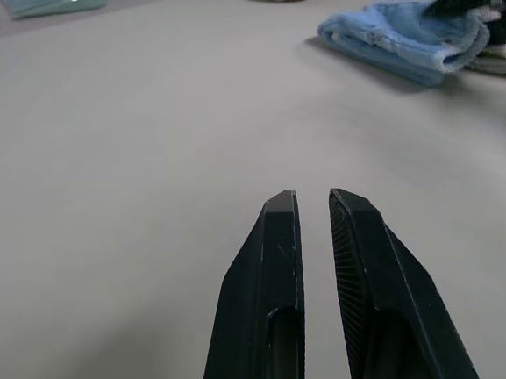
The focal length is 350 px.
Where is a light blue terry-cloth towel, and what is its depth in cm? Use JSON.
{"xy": [388, 34], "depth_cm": 34.2}
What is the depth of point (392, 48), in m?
0.337
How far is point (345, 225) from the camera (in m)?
0.076
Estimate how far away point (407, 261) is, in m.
0.067
